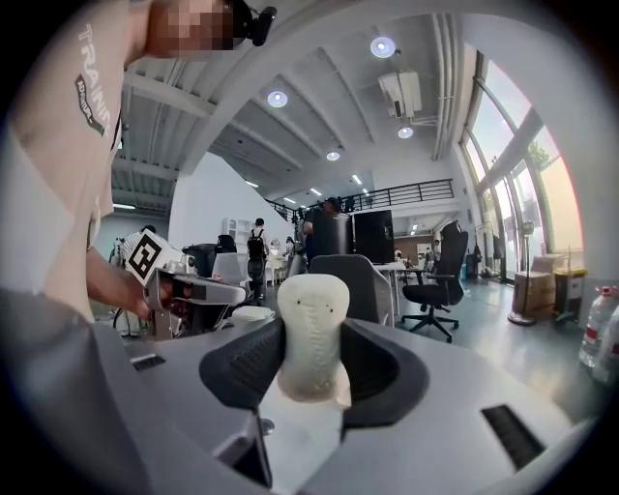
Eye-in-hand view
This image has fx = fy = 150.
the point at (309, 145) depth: 5.8 meters.
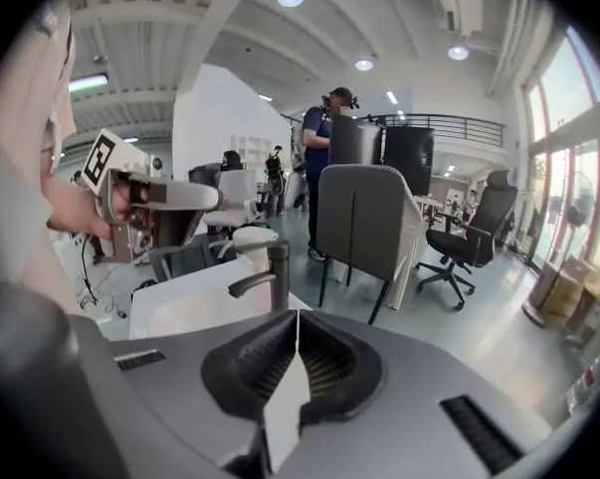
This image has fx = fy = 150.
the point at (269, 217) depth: 3.1 meters.
